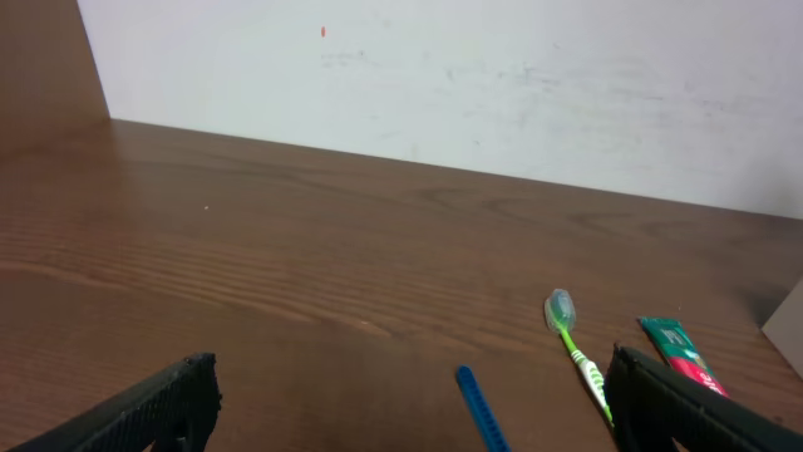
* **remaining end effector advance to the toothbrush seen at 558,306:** 0.21 metres
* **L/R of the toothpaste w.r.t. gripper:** right
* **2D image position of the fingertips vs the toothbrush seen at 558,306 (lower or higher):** lower
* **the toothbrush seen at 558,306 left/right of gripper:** right
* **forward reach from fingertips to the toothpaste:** 0.20 metres
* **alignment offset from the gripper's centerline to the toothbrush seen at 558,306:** 0.13 metres right, 0.14 metres down
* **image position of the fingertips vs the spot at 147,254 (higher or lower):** lower
